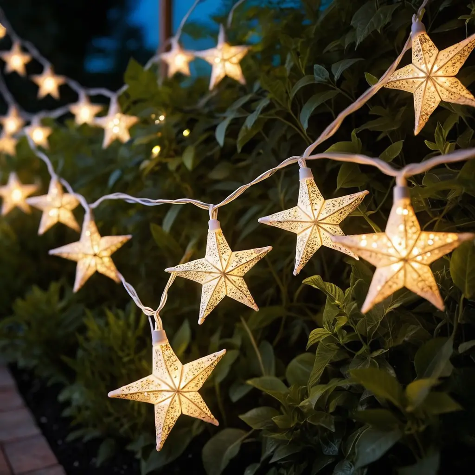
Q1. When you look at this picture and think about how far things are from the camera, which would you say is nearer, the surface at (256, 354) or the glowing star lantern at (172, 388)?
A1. the glowing star lantern at (172, 388)

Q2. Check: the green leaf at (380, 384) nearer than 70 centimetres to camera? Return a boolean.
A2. true

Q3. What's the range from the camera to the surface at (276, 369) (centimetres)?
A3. 58.5 centimetres

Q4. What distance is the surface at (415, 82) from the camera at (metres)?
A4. 0.451 metres

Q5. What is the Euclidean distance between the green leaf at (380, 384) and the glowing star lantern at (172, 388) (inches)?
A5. 5.5 inches

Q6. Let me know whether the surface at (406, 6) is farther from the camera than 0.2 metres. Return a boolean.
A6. true

